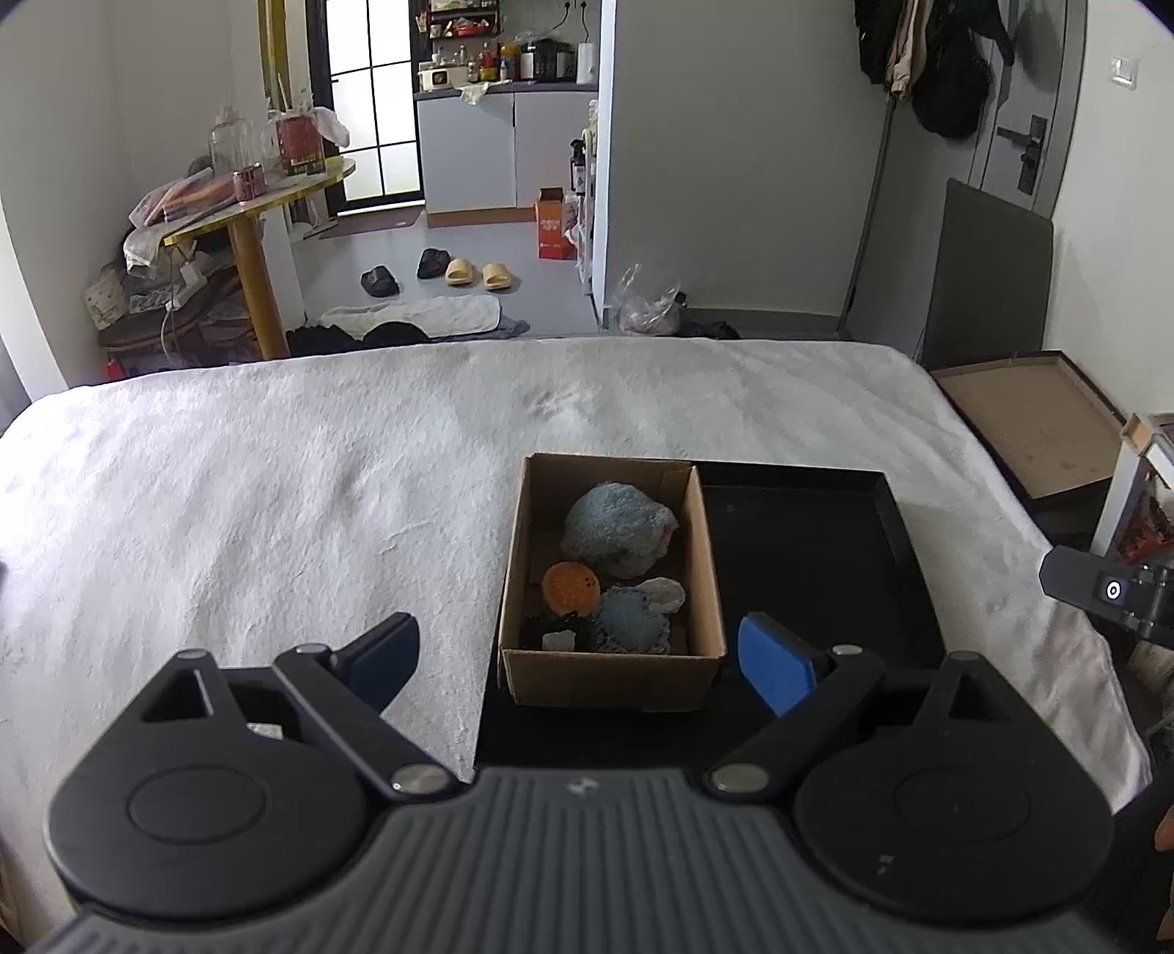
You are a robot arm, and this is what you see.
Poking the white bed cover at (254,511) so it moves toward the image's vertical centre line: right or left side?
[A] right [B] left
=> B
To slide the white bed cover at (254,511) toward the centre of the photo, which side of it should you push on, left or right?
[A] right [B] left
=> B
